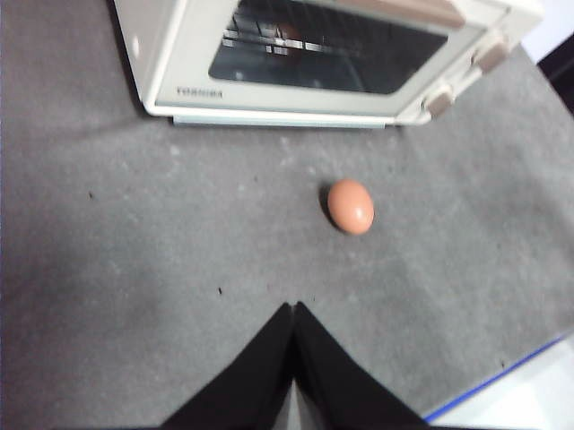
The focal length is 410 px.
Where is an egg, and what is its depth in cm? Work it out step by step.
Location: (350, 202)
Opposite edges: (350, 179), (350, 233)
Apparent size = 233 - 179 = 54 px
Real size ~ 5.8 cm
Depth = focal length * real size / apparent size = 410 * 5.8 / 54 = 44.0 cm
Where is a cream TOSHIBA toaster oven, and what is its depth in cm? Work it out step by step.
Location: (404, 58)
Opposite edges: (130, 63), (498, 63)
Apparent size = 498 - 130 = 368 px
Real size ~ 36.4 cm
Depth = focal length * real size / apparent size = 410 * 36.4 / 368 = 40.6 cm
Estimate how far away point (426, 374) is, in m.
0.39
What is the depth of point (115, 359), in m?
0.28
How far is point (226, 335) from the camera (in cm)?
31.7
